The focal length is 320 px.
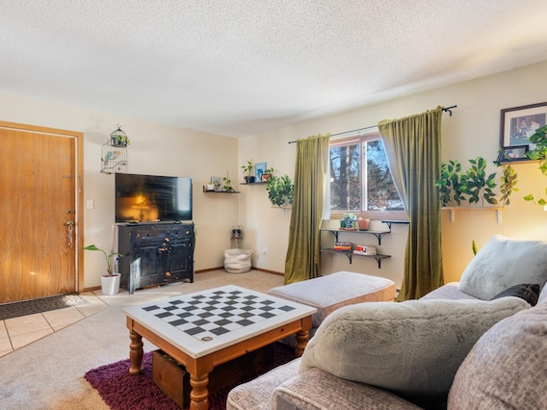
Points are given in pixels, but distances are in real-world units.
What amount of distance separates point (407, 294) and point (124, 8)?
11.7ft

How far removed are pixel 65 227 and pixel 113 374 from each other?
105 inches

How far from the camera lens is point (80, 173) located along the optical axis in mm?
4074

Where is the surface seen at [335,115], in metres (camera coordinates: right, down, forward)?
(0.86, -1.25, 4.42)

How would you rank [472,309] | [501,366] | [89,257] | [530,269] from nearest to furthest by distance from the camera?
[501,366]
[472,309]
[530,269]
[89,257]

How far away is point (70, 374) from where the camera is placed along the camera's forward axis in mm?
2060

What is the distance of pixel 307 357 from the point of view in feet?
2.69

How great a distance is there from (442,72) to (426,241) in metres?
1.67

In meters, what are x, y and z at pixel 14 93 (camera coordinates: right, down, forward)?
(-2.96, -1.27, 3.59)

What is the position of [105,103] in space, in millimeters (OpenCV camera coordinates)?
(-2100, -1269, 3933)

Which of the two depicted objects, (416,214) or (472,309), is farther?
(416,214)

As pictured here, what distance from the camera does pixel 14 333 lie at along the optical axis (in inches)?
108

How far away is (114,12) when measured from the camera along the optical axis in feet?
6.96

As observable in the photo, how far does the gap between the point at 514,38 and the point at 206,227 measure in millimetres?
4519

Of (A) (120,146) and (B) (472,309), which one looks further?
(A) (120,146)

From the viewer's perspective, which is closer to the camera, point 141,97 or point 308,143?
point 141,97

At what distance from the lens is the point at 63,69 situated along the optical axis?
9.70 feet

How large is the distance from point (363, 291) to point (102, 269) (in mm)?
3504

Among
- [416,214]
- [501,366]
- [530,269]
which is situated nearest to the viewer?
[501,366]

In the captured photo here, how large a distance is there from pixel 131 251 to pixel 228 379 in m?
2.71

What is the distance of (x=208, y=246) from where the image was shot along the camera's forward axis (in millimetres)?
5431

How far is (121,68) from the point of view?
116 inches

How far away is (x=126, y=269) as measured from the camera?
4.10m
